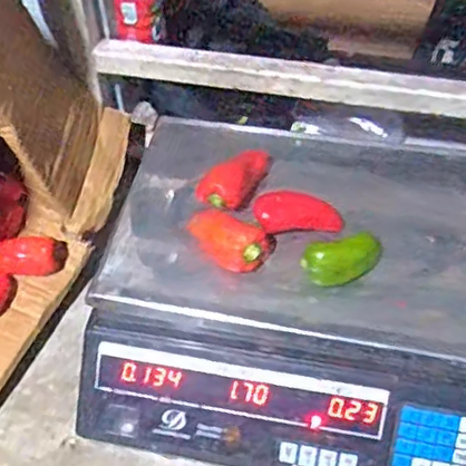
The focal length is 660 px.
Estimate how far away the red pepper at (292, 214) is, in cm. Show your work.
Endpoints: (252, 213), (338, 211)
True span ≈ 7.3 cm
Apparent span = √((338 - 252)² + (213 - 211)²) = 86 px
Distance from the camera = focal length · true span / apparent span = 660 · 7.3 / 86 = 56.0 cm
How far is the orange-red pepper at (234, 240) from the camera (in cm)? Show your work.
Endpoints: (188, 221), (265, 260)
True span ≈ 7.2 cm
Apparent span = √((265 - 188)² + (260 - 221)²) = 86 px
Distance from the camera = focal length · true span / apparent span = 660 · 7.2 / 86 = 55.3 cm
